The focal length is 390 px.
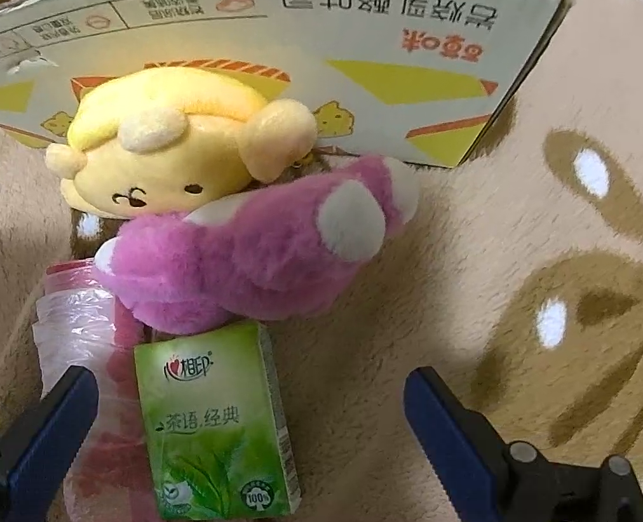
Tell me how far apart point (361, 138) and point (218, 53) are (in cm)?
7.1

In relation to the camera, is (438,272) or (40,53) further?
(438,272)

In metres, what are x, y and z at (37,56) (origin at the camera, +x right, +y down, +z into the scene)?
(-0.095, -0.073, 0.096)

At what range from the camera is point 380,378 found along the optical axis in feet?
0.517

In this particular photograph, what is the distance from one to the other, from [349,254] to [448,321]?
93mm

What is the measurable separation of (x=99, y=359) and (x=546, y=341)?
0.198 meters

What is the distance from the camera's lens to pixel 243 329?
0.138 metres

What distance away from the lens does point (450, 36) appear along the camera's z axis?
0.092 m

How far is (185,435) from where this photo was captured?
125 millimetres

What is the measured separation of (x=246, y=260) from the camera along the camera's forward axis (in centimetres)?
10.3

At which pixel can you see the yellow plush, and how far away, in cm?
(164, 164), 11.1 cm

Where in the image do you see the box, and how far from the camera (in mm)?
(253, 49), 104 mm

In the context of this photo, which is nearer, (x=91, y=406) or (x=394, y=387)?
(x=91, y=406)

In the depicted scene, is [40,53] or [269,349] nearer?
[40,53]

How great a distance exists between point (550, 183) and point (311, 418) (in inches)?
6.39

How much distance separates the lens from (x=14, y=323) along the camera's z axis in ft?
0.531

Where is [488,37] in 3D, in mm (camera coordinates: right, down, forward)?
(49, -60, 89)

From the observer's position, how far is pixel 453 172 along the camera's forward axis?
0.578 feet

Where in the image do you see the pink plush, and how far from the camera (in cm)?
(253,259), 10.1 cm

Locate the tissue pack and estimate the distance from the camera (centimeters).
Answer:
(218,424), 12.6 centimeters

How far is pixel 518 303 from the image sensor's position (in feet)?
0.537
